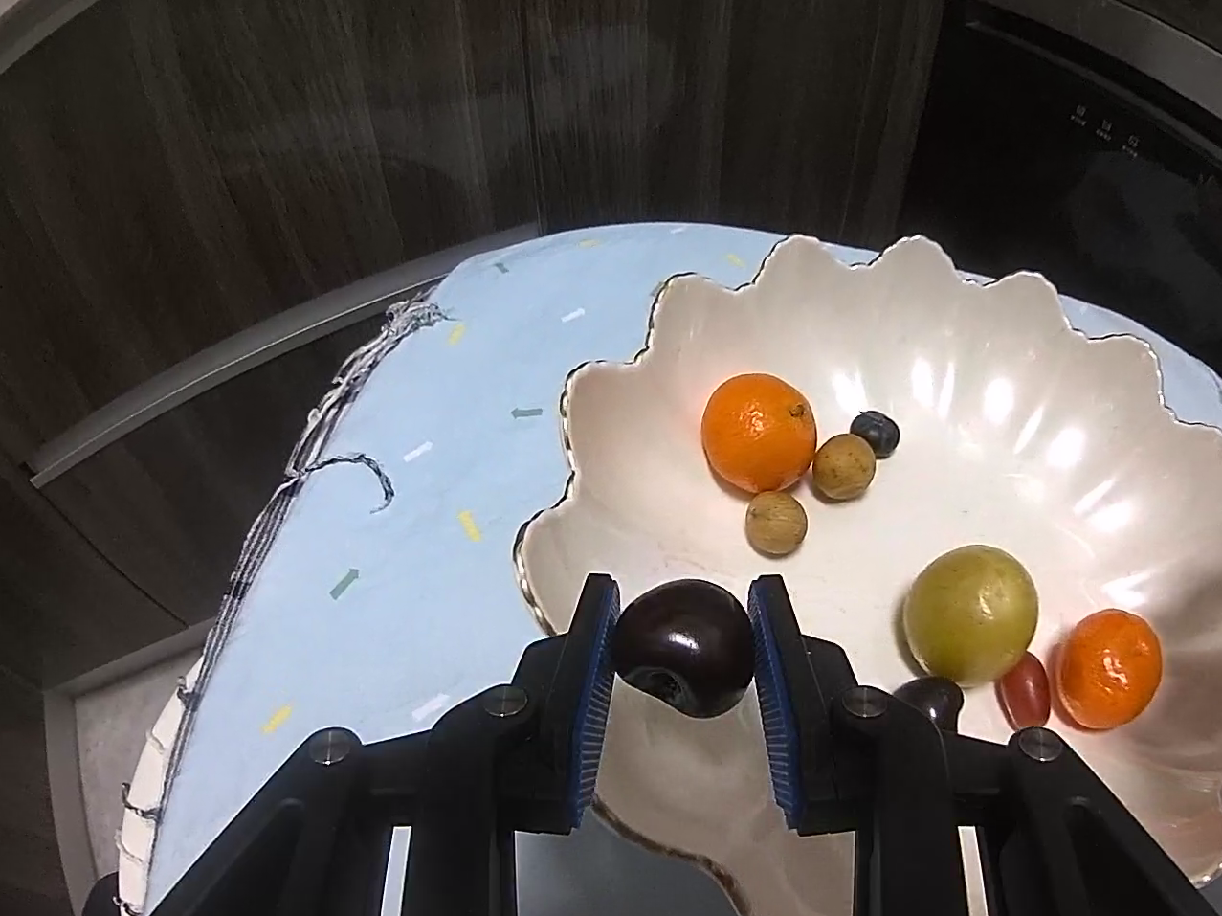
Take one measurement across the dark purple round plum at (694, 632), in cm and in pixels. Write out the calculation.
True span ≈ 2.5 cm
Edge pixels: (658, 699), (719, 587)
Span in pixels = √((719 - 658)² + (699 - 587)²) = 128 px
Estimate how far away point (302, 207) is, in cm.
34.1
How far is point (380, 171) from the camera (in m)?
0.357
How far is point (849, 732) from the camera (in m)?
0.071
